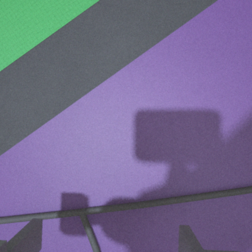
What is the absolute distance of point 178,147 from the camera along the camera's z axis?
187 mm

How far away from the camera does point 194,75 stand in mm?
190

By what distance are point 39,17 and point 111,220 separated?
3.184 ft

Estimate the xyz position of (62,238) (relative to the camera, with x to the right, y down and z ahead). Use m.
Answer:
(-0.054, 0.095, 0.186)

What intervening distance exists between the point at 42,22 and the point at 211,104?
937 mm

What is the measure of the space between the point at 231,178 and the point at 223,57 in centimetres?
10.3

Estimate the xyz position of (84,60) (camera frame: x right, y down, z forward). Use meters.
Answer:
(-0.036, -0.057, 0.194)

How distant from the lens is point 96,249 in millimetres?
179

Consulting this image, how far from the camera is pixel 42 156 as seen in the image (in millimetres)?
190

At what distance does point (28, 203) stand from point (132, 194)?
89mm

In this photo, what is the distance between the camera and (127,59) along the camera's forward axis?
19.3 cm

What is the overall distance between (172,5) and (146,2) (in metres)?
0.023

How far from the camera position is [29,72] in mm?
195

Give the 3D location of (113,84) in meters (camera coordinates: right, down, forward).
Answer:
(-0.011, -0.036, 0.192)

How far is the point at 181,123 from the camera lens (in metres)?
0.188

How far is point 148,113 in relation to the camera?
0.189 meters

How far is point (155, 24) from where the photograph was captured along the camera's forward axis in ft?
0.636
